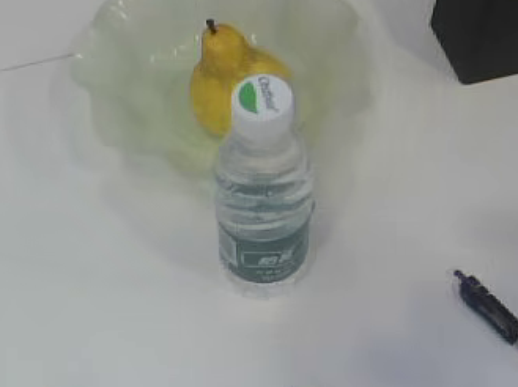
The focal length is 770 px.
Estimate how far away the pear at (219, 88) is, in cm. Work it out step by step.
Real size ≈ 6.7 cm
Opposite edges: (198, 120), (251, 45)
Size in the image = √((251 − 198)² + (120 − 45)²) = 92 px
Distance = focal length × real size ÷ size in the image = 770 × 6.7 ÷ 92 = 56.1 cm
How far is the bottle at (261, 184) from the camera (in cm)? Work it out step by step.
Real size ≈ 5.4 cm
Opposite edges: (216, 184), (312, 184)
Size in the image = 312 − 216 = 96 px
Distance = focal length × real size ÷ size in the image = 770 × 5.4 ÷ 96 = 43.3 cm
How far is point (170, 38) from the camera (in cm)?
63.9
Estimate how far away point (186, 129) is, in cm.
60.3
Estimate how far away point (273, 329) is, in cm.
51.3
